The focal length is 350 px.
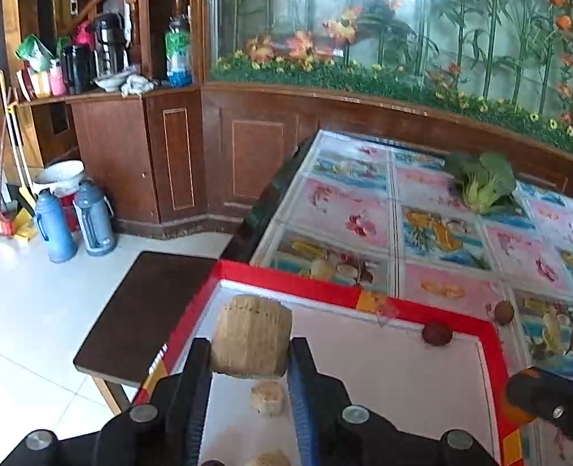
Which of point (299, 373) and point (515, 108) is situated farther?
point (515, 108)

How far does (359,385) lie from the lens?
0.774 feet

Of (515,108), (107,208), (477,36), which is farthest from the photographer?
(107,208)

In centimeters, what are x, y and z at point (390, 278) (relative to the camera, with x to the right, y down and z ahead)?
(11.1, 4.7, 35.8)

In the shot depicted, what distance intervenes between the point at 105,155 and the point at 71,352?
2.887ft

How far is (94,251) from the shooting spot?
1.458 m

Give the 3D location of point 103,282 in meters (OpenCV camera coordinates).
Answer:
(-0.782, 0.202, 1.340)

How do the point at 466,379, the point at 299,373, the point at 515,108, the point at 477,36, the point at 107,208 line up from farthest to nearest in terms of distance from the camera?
1. the point at 107,208
2. the point at 515,108
3. the point at 477,36
4. the point at 466,379
5. the point at 299,373

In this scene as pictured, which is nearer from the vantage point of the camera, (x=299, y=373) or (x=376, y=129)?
(x=299, y=373)

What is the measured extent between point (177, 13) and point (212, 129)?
556 mm

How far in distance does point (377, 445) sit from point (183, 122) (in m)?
1.485

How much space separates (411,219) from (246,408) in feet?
1.160

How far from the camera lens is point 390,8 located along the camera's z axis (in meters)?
1.114

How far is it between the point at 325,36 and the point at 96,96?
37.53 inches

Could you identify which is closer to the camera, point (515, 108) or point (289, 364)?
point (289, 364)

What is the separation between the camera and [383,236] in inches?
16.69

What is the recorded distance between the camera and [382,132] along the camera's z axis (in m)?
1.308

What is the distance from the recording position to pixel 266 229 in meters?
0.402

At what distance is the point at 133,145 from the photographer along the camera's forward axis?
1.354 meters

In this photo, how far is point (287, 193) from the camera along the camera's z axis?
471 mm

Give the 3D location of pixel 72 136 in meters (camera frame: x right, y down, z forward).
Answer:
(-1.248, -0.604, 1.743)

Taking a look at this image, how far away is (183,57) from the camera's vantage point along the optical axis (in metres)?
1.260

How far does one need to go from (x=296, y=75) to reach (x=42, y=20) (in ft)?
4.677
